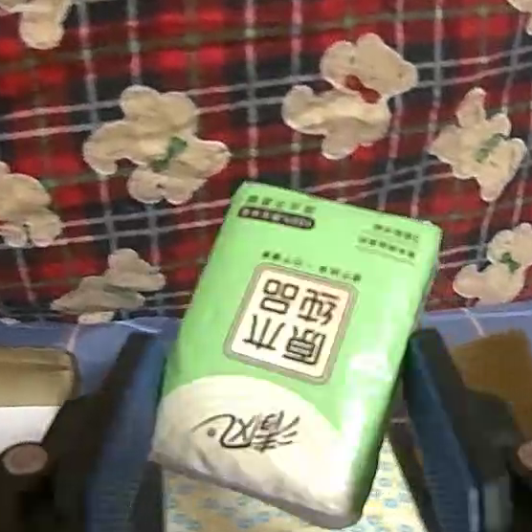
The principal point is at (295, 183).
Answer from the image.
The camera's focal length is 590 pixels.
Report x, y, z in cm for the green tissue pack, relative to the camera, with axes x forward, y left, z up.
(11.9, -0.5, -2.0)
